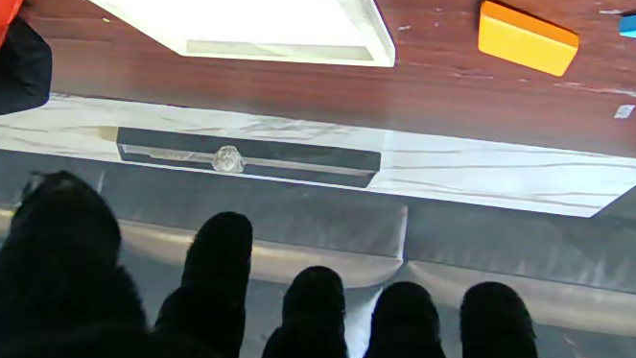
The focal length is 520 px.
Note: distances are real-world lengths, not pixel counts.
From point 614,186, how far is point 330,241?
0.327 meters

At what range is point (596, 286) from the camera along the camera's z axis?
0.633 m

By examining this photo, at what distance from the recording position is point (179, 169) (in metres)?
0.717

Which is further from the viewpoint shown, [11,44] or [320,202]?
[320,202]

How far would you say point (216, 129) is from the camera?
0.669 metres

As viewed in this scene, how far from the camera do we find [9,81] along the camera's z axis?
1.079 ft

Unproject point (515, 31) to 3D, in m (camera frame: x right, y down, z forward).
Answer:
(0.094, -0.072, 0.268)

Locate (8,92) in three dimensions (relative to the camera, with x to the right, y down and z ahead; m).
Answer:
(-0.206, -0.058, 0.328)

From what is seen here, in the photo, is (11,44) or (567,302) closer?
(11,44)

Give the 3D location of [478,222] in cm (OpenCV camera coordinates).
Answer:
(19.1, 5.2, 65.9)

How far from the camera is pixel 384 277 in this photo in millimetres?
664

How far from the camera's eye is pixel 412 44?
0.323 metres

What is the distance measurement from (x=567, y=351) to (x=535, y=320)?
4.7 cm

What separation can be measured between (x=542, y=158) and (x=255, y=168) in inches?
13.43

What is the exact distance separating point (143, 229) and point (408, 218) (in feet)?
1.179

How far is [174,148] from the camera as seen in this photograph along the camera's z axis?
68.9cm

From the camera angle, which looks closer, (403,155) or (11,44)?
(11,44)

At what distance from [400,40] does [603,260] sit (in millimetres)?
457

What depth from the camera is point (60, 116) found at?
0.690 meters

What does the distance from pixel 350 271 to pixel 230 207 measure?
0.588ft

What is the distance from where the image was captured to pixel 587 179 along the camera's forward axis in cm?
63.0
